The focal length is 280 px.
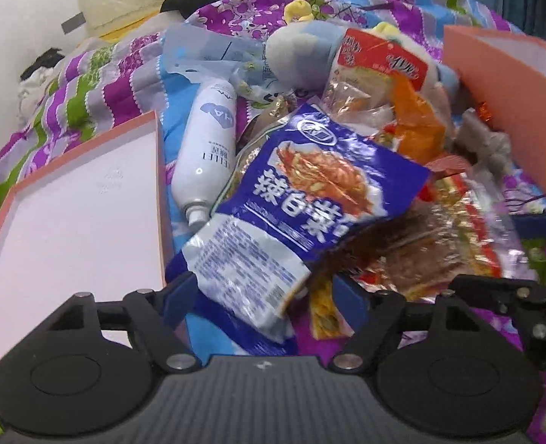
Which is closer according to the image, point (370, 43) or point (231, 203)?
point (231, 203)

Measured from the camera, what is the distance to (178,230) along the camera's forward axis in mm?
255

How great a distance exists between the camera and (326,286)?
193mm

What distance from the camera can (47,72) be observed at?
1.04 meters

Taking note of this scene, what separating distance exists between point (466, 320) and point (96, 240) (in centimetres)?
31.3

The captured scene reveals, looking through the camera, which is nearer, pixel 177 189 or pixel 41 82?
pixel 177 189

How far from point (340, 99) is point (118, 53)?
1.855 feet

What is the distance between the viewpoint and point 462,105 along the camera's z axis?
28.8cm

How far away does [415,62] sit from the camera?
246mm

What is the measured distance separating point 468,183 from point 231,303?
198mm

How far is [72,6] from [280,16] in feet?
5.73

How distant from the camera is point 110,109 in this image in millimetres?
446

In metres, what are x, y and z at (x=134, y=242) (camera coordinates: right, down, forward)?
(-0.132, 0.021, 0.248)

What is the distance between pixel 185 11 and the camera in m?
0.65

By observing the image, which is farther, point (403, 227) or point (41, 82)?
point (41, 82)

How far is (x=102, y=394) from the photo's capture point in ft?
0.14

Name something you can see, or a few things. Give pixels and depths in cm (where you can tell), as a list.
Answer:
- clear yellow-and-red packet [436, 246]
- plush toy [304, 56]: 30.0 cm
- shallow pink tray [76, 208]: 30.2 cm
- white bottle [209, 143]: 25.3 cm
- red label [379, 68]: 25.0 cm
- blue snack bag [304, 200]: 18.7 cm

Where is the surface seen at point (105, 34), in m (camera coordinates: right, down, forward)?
(-1.013, -1.126, 1.208)
